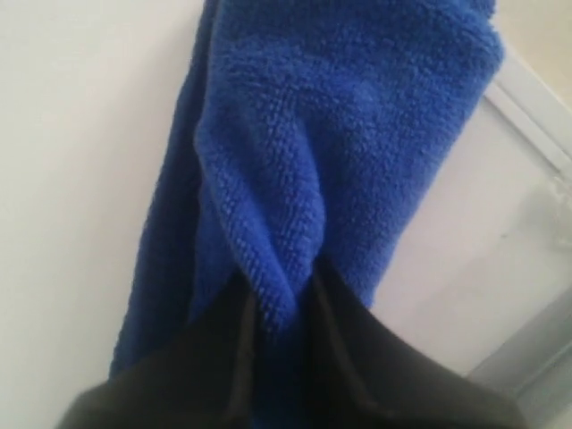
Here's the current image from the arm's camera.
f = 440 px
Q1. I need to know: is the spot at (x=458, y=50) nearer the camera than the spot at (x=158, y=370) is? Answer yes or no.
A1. no

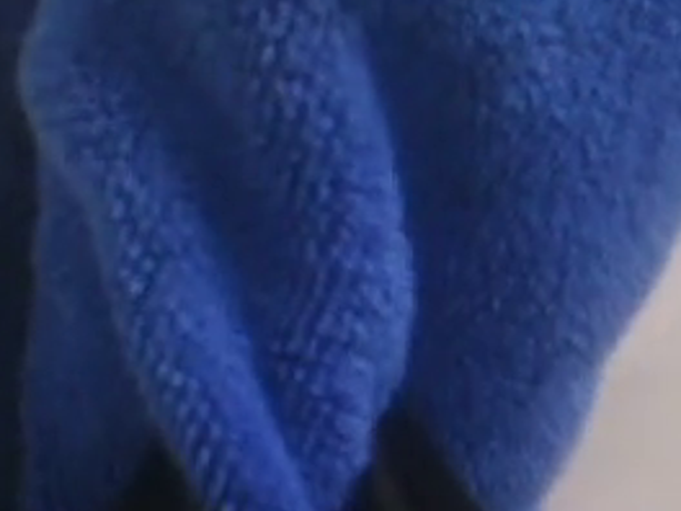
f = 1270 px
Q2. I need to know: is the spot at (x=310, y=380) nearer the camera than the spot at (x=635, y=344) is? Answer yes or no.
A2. yes

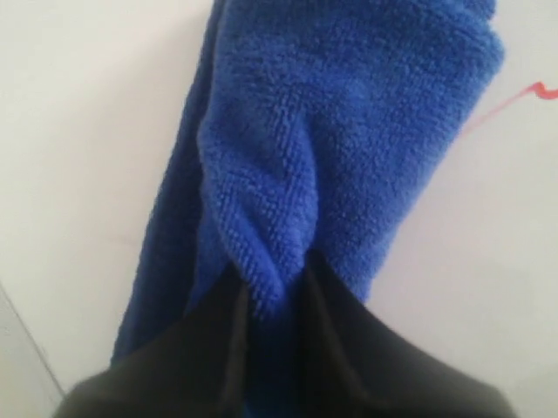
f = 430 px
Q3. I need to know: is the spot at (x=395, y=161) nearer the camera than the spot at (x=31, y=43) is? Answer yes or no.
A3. yes

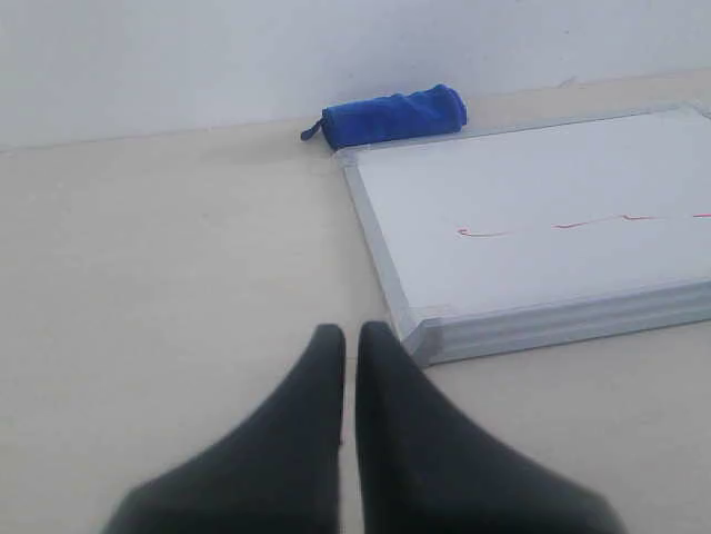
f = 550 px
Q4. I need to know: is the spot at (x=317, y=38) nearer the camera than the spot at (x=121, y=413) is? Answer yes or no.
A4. no

